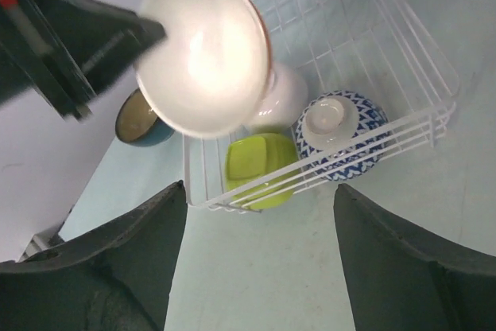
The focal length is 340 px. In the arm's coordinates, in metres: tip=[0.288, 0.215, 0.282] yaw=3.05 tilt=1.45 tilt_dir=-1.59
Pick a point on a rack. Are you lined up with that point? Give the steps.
Rack: pixel (352, 39)
Spot straight below the gripper: (396, 283)
Error right in the image ≈ 0.006 m, ignoring height (the point only appears left of the landing spot because of the viewpoint)
Error up in the image ≈ 0.347 m
Image right, in the arm's axes = (cos(yaw), sin(yaw)) = (cos(3.05), sin(3.05)) = (-0.996, 0.091)
Image up, in the arm's axes = (-sin(yaw), cos(yaw)) = (-0.091, -0.996)
Move = error right * image right + error up * image up = 0.006 * (-0.996, 0.091) + 0.347 * (-0.091, -0.996) = (-0.038, -0.345) m
New position = tip + move = (0.288, 0.215) + (-0.038, -0.345) = (0.250, -0.130) m
Distance to move = sqrt((-0.038)^2 + (-0.345)^2) = 0.347 m
Lined up (within 0.02 m)? 0.347 >= 0.02, so no
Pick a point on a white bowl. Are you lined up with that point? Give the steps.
White bowl: pixel (202, 72)
Spot straight below the gripper: (396, 283)
Error right in the image ≈ -0.076 m
Error up in the image ≈ 0.134 m
Image right, in the arm's axes = (cos(yaw), sin(yaw)) = (cos(3.05), sin(3.05)) = (-0.996, 0.091)
Image up, in the arm's axes = (-sin(yaw), cos(yaw)) = (-0.091, -0.996)
Move = error right * image right + error up * image up = -0.076 * (-0.996, 0.091) + 0.134 * (-0.091, -0.996) = (0.064, -0.140) m
New position = tip + move = (0.288, 0.215) + (0.064, -0.140) = (0.352, 0.075) m
Distance to move = sqrt(0.064^2 + (-0.140)^2) = 0.154 m
Lined up (within 0.02 m)? 0.154 >= 0.02, so no
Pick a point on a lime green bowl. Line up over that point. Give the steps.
Lime green bowl: pixel (261, 153)
Spot straight below the gripper: (396, 283)
Error right in the image ≈ -0.116 m
Error up in the image ≈ 0.149 m
Image right, in the arm's axes = (cos(yaw), sin(yaw)) = (cos(3.05), sin(3.05)) = (-0.996, 0.091)
Image up, in the arm's axes = (-sin(yaw), cos(yaw)) = (-0.091, -0.996)
Move = error right * image right + error up * image up = -0.116 * (-0.996, 0.091) + 0.149 * (-0.091, -0.996) = (0.102, -0.159) m
New position = tip + move = (0.288, 0.215) + (0.102, -0.159) = (0.390, 0.056) m
Distance to move = sqrt(0.102^2 + (-0.159)^2) = 0.189 m
Lined up to begin with (within 0.02 m)? 0.189 >= 0.02, so no
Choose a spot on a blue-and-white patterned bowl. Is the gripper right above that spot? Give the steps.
Blue-and-white patterned bowl: pixel (357, 168)
Spot straight below the gripper: (396, 283)
Error right in the image ≈ -0.012 m
Error up in the image ≈ 0.119 m
Image right, in the arm's axes = (cos(yaw), sin(yaw)) = (cos(3.05), sin(3.05)) = (-0.996, 0.091)
Image up, in the arm's axes = (-sin(yaw), cos(yaw)) = (-0.091, -0.996)
Move = error right * image right + error up * image up = -0.012 * (-0.996, 0.091) + 0.119 * (-0.091, -0.996) = (0.001, -0.120) m
New position = tip + move = (0.288, 0.215) + (0.001, -0.120) = (0.289, 0.095) m
Distance to move = sqrt(0.001^2 + (-0.120)^2) = 0.120 m
Lined up (within 0.02 m)? 0.120 >= 0.02, so no
